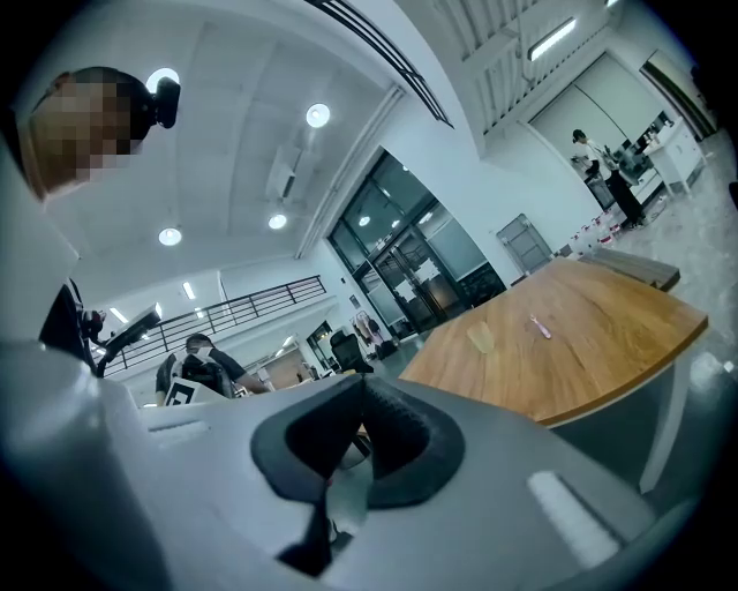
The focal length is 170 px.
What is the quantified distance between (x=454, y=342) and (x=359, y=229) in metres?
4.640

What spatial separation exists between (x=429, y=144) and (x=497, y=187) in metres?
1.576

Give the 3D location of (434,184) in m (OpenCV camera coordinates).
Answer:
(1.333, -2.095, 2.977)

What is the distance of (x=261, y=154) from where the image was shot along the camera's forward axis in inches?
118.79

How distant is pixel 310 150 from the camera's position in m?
3.435

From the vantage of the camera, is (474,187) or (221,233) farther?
(221,233)

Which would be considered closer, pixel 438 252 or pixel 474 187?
pixel 474 187

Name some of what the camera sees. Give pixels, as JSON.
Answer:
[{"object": "toothbrush", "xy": [541, 327]}]

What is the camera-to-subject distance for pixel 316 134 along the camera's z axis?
123.75 inches

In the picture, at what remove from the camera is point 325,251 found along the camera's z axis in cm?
542.5

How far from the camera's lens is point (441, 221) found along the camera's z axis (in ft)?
11.045

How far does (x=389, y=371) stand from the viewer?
330.0cm

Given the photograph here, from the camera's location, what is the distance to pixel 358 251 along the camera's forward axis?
507.1cm

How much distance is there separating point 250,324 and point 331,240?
140.45 inches

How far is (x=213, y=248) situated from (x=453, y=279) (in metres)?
6.373

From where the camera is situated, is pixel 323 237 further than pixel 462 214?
Yes

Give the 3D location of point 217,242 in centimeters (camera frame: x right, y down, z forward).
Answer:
(-435.8, -138.9, 405.9)

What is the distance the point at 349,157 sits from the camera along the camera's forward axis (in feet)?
11.564
